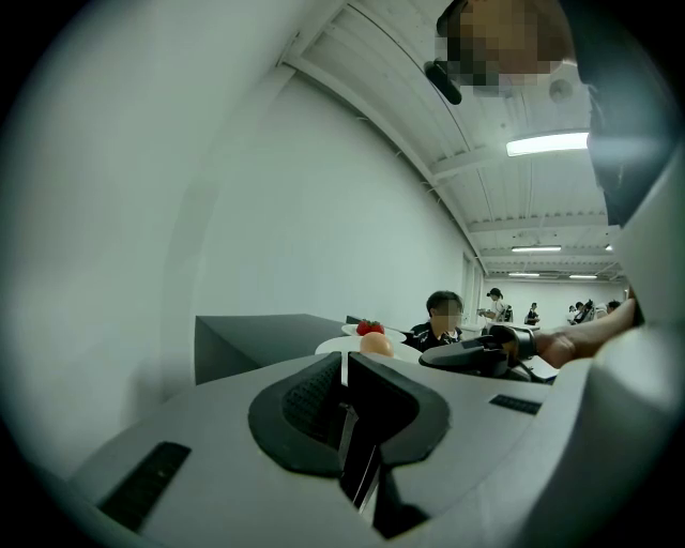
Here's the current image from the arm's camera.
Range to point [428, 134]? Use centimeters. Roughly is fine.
about 131 cm
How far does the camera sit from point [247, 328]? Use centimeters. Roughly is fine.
about 29 cm
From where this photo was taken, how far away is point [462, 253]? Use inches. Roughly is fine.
about 114 in
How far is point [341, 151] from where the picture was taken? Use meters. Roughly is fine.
about 1.03 m
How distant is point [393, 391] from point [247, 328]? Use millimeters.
about 309 mm
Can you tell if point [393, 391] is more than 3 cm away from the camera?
yes
